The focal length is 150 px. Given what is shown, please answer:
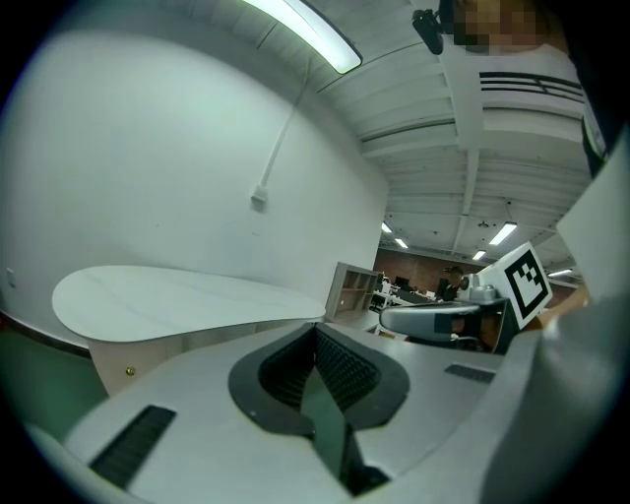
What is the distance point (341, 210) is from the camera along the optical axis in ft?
4.772

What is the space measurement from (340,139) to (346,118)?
32.3cm

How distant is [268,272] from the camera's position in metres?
1.044

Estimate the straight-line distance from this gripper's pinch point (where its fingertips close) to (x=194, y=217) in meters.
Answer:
0.903

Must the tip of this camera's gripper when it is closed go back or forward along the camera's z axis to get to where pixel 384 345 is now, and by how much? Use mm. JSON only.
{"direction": "back", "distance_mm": 42}

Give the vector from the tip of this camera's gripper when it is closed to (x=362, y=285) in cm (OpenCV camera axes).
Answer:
(64.8, 40.7, 172.3)

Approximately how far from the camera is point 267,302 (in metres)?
0.705

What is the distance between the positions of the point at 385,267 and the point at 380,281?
1.650m

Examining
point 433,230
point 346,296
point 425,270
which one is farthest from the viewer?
point 425,270

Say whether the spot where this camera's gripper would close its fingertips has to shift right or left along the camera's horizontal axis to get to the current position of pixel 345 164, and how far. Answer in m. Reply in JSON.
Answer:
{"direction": "right", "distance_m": 0.334}

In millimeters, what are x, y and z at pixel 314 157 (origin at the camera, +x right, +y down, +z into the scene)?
(22, -795, 1138)

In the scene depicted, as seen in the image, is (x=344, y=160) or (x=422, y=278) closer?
(x=344, y=160)

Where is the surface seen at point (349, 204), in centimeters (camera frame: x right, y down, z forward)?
(40.9, -49.9, 153.2)

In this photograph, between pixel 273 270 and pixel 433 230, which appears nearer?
pixel 273 270

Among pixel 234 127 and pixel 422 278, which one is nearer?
pixel 234 127

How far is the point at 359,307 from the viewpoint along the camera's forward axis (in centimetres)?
188.5

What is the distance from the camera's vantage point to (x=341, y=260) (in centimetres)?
157.8

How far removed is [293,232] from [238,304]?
0.690 metres

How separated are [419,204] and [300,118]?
260.8 cm

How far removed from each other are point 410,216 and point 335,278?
2711 mm

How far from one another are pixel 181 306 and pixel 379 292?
388.0 centimetres

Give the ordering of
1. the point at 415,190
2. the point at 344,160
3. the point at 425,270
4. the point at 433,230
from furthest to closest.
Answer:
the point at 425,270 → the point at 433,230 → the point at 415,190 → the point at 344,160

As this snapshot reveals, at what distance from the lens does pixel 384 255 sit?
16.312ft

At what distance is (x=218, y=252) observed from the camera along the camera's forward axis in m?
0.802

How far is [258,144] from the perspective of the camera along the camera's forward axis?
83.1 cm

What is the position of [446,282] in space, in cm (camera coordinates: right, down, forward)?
(440.7, 103.9, 383.5)

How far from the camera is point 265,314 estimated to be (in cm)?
57.1
